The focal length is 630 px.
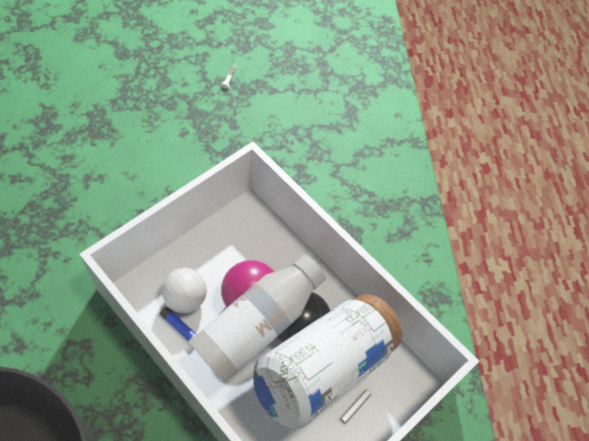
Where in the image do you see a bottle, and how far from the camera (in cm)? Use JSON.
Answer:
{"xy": [257, 317], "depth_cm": 52.0}

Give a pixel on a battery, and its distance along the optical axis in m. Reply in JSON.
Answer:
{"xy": [177, 323], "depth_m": 0.599}

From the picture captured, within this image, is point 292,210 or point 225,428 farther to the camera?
point 292,210

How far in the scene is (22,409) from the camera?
1.832 ft

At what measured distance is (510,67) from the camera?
73.76 inches

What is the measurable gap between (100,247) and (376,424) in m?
0.297

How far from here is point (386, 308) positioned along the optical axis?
0.551 metres

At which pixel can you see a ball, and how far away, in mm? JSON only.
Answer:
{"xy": [184, 290], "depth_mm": 584}

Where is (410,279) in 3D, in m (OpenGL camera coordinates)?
(0.121, -0.061, -0.656)

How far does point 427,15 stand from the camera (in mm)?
1962

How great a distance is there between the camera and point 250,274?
1.891ft

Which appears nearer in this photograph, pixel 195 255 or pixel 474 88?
pixel 195 255

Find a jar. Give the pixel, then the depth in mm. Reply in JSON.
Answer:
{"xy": [325, 360], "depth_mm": 490}

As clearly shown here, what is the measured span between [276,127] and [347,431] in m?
0.355

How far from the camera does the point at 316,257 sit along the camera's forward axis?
65.7 centimetres

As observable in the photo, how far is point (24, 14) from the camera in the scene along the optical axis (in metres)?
0.809

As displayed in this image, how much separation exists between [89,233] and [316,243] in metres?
0.235

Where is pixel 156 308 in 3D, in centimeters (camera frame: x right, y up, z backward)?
(-13.5, -8.6, -61.7)

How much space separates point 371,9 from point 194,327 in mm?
508

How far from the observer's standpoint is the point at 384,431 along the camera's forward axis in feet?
1.876
